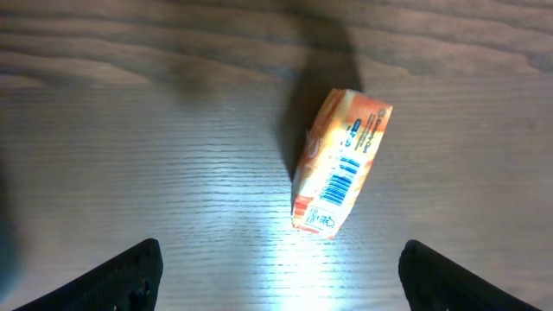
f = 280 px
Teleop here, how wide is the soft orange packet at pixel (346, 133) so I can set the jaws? 1.4 in
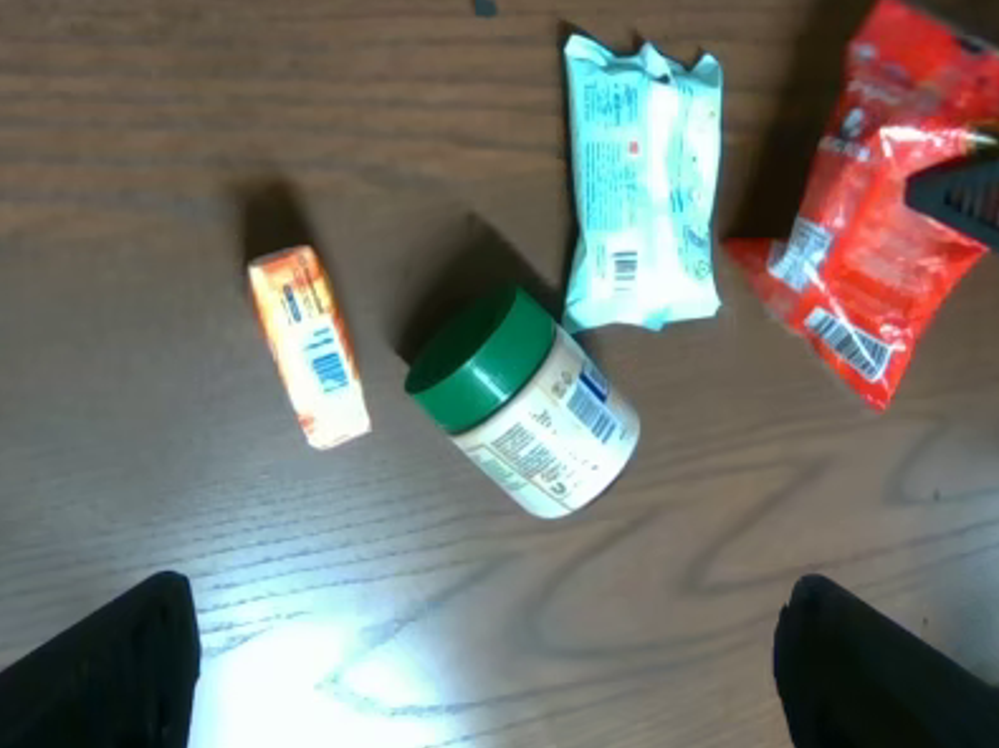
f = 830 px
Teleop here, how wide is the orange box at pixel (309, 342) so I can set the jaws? 1.1 in
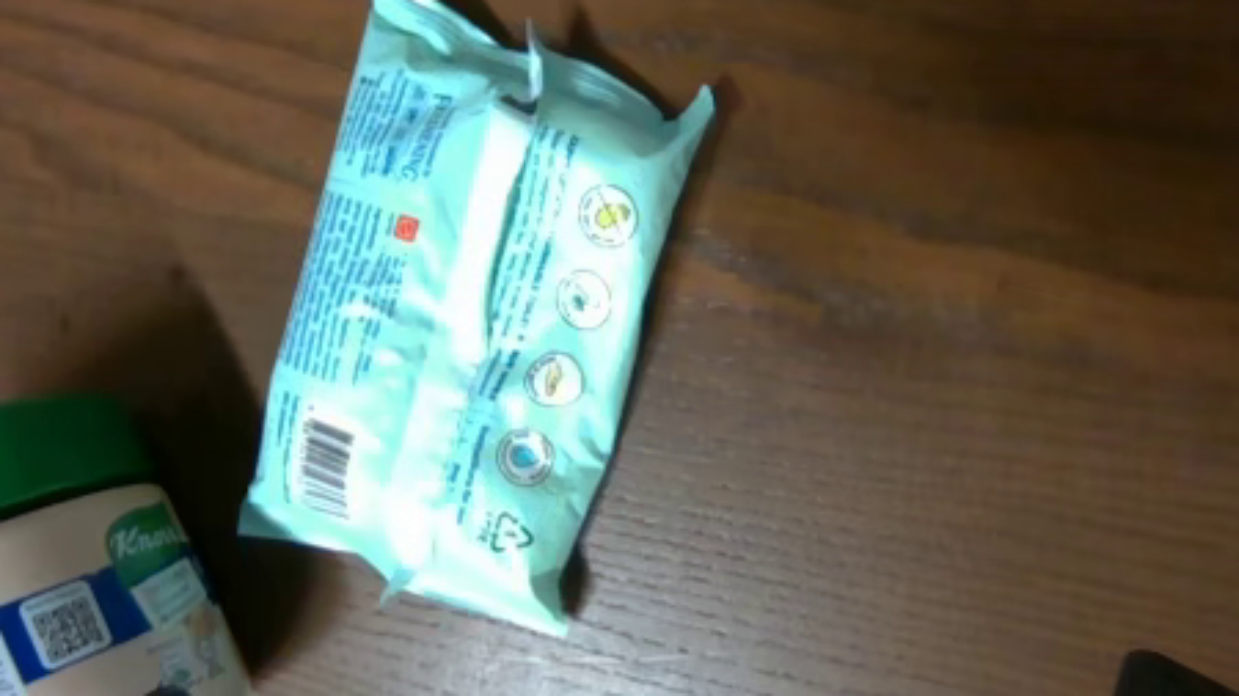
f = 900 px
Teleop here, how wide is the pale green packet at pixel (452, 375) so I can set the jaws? 3.0 in
